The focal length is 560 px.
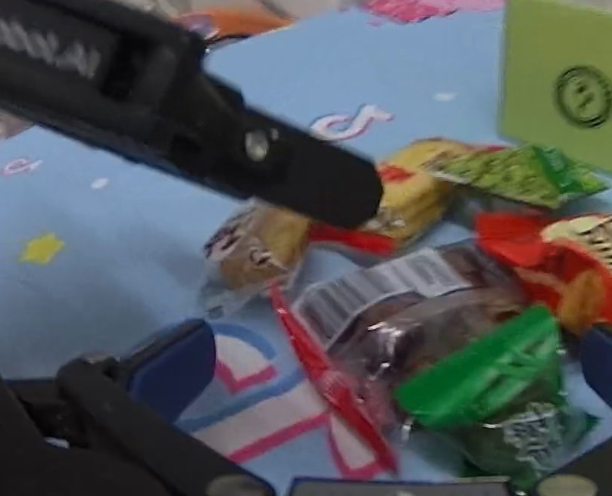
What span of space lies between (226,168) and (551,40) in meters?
0.227

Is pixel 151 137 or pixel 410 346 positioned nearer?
pixel 151 137

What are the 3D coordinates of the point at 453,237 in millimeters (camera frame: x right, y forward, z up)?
(67, 251, 4)

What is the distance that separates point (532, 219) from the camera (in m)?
0.208

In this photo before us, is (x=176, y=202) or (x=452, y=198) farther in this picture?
(x=176, y=202)

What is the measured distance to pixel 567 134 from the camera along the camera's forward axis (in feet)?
0.935

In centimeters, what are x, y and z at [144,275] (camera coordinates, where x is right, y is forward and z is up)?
(-7.5, 25.5, -1.4)

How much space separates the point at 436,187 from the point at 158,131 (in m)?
0.178

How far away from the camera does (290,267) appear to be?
21.3cm

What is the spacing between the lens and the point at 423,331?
0.171m

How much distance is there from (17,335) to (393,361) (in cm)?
17.0

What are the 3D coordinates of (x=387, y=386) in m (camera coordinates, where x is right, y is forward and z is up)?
(0.023, 0.165, -0.042)

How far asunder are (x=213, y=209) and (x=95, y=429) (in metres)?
0.221

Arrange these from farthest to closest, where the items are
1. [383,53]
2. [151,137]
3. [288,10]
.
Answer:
[288,10]
[383,53]
[151,137]

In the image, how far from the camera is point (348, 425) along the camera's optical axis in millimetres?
180

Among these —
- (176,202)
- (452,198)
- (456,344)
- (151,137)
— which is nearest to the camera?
(151,137)

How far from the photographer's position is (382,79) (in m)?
0.413

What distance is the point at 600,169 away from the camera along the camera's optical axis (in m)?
0.280

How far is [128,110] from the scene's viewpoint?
0.283ft

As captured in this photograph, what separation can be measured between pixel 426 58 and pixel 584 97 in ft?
0.658

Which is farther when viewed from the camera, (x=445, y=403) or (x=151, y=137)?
(x=445, y=403)

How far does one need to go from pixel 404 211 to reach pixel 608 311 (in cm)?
10.2

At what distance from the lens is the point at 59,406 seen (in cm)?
8.6
